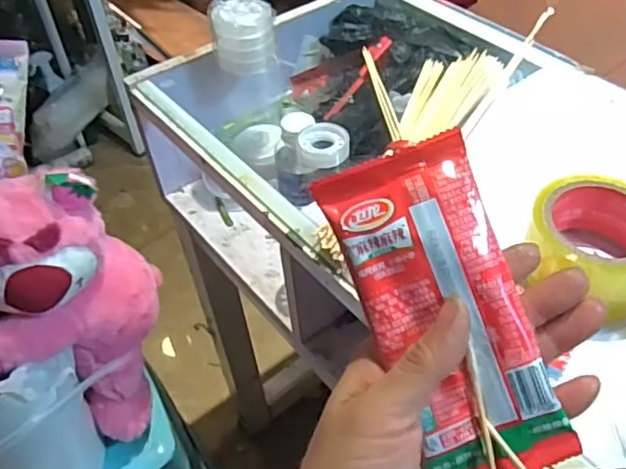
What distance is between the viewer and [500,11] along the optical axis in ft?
3.08

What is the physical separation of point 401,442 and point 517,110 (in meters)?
0.50

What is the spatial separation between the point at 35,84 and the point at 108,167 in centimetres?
34.3

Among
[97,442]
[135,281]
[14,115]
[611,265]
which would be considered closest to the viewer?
[611,265]

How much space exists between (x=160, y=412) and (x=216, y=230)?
0.777 feet

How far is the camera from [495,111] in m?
0.63

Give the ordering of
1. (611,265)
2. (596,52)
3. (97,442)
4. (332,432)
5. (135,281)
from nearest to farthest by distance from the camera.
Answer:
(332,432), (611,265), (135,281), (97,442), (596,52)

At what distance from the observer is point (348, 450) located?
221 millimetres

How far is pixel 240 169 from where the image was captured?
0.58 meters

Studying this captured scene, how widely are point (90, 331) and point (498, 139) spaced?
44.7 centimetres

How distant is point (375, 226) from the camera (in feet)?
0.78

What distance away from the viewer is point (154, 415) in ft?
2.52

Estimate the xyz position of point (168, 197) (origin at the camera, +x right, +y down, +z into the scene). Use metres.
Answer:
(-0.184, -0.049, 0.803)

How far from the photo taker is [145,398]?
74.2cm

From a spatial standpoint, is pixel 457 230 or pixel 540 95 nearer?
pixel 457 230

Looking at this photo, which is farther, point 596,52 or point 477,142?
point 596,52

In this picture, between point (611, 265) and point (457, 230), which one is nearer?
point (457, 230)

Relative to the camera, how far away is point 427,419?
23.8cm

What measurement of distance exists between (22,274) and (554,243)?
1.399 ft

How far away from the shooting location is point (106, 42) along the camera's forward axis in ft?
5.22

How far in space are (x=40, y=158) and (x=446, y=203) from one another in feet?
5.69

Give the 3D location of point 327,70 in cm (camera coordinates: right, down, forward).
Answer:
(2.1, -21.9, 81.1)

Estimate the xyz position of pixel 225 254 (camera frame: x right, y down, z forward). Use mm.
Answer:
(-101, 23, 730)
